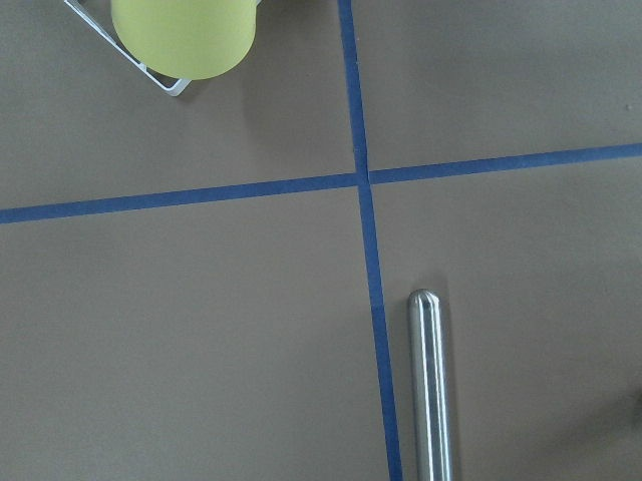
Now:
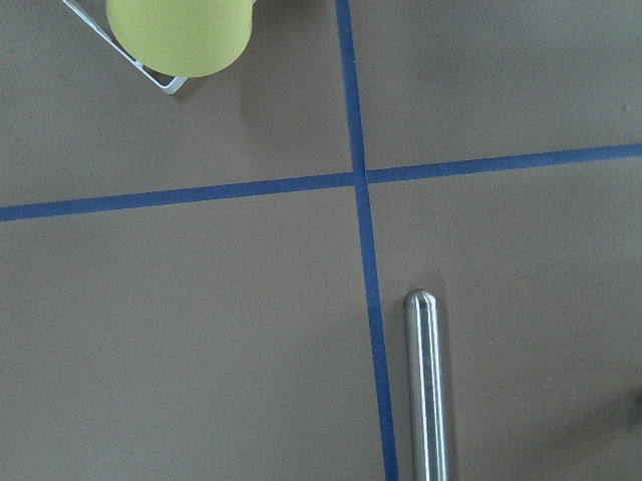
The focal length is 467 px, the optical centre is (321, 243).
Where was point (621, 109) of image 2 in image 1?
[623, 109]
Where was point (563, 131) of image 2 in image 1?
[565, 131]
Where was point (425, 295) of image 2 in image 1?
[429, 295]
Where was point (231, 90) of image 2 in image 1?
[234, 92]
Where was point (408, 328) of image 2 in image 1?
[412, 328]
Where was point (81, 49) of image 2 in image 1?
[86, 52]
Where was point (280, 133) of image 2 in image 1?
[283, 134]
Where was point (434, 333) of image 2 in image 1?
[438, 332]
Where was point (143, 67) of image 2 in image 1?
[147, 69]
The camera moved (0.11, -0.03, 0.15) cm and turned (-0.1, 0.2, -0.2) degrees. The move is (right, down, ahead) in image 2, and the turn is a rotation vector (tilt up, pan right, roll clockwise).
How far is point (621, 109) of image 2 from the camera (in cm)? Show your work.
Match in image 1: (623, 109)
Lens distortion: small
Corrected for the turn = (623, 109) rotated by (0.1, -0.2, 0.2) degrees = (621, 109)
Shift in x = 621 - 621 = 0 px, too small to triangulate
Depth ≈ 34.6 cm
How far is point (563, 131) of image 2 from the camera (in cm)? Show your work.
Match in image 1: (565, 131)
Lens distortion: small
Corrected for the turn = (565, 131) rotated by (0.1, -0.2, 0.2) degrees = (563, 131)
Shift in x = 563 - 563 = 0 px, too small to triangulate
Depth ≈ 34.4 cm
